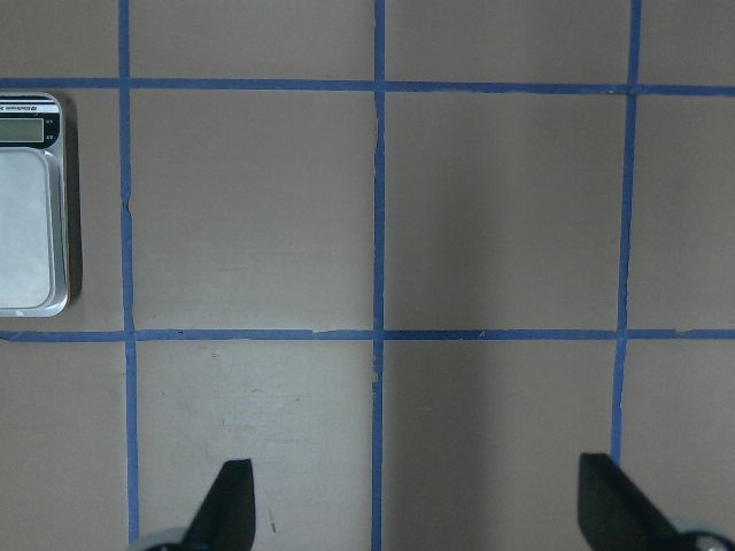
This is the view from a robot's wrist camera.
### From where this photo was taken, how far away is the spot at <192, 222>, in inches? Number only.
20.2

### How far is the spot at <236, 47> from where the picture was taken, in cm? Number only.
50.5

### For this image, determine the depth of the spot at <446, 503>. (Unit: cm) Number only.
53.7

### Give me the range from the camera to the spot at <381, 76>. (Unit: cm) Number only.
51.0

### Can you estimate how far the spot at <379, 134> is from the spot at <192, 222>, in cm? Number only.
19.9

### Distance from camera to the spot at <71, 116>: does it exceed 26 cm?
Yes.

